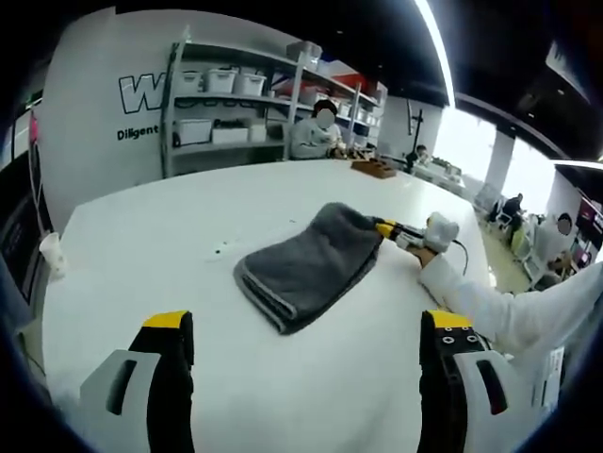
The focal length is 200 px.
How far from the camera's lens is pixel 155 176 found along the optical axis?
1.870m

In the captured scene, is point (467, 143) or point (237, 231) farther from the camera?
point (467, 143)

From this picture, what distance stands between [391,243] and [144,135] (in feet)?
8.364

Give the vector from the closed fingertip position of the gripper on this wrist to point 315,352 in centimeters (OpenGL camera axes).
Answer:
(1.6, -12.2, -11.0)

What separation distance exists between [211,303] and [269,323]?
99 mm

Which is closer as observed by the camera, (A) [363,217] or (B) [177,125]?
(A) [363,217]

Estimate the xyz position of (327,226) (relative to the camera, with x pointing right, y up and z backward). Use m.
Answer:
(0.051, 0.001, -0.465)

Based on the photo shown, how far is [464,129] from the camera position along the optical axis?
3.771m

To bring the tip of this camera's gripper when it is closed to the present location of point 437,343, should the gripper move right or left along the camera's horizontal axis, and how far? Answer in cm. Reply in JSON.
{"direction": "right", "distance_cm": 6.8}

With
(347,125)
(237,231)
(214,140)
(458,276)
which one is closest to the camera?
(458,276)

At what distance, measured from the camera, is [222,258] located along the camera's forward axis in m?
0.374

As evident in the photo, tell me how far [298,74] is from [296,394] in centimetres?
276.7

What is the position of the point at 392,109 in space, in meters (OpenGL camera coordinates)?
(2.592, 3.460, -4.807)

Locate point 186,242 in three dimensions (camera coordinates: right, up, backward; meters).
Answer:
(-0.268, -0.035, -0.391)

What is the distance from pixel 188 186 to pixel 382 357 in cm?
79.9

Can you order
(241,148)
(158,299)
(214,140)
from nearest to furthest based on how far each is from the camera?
(158,299) → (214,140) → (241,148)

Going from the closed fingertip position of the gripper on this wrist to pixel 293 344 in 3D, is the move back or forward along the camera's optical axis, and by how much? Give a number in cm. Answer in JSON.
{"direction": "forward", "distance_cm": 11.7}

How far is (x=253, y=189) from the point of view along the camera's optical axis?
0.726m

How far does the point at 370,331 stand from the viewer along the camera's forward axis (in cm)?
27.2

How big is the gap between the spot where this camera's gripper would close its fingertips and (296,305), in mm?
163

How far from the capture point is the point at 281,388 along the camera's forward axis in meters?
0.181

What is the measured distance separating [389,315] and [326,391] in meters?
0.176

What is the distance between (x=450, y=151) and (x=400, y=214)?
5.537 m

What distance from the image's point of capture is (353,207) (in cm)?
71.5

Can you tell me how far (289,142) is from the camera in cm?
167.4

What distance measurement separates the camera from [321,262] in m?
0.375

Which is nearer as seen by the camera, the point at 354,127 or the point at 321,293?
the point at 321,293
